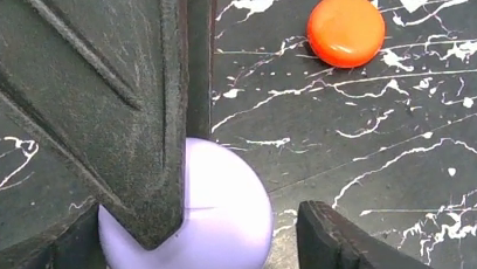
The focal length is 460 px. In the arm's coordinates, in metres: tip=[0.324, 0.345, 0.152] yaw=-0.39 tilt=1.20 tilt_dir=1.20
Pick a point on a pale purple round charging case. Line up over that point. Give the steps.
Pale purple round charging case: pixel (211, 262)
Going straight down, the gripper lands at: (203, 208)
Offset right in the picture ≈ 0.004 m
Offset up in the picture ≈ -0.019 m
Picture right, in the arm's axes = (cos(yaw), sin(yaw)) = (cos(-0.39), sin(-0.39)) = (0.925, -0.380)
Picture up, in the arm's axes = (-sin(yaw), cos(yaw)) = (0.380, 0.925)
Move = offset right × picture right + offset up × picture up = 0.004 × (0.925, -0.380) + (-0.019) × (0.380, 0.925) = (-0.004, -0.019) m
Goal = tip + move = (0.324, 0.345) + (-0.004, -0.019) = (0.320, 0.326) m
Distance to move = √((-0.004)² + (-0.019)²) = 0.019 m
Lined up before the move (within 0.02 m)? 0.019 < 0.02, so yes
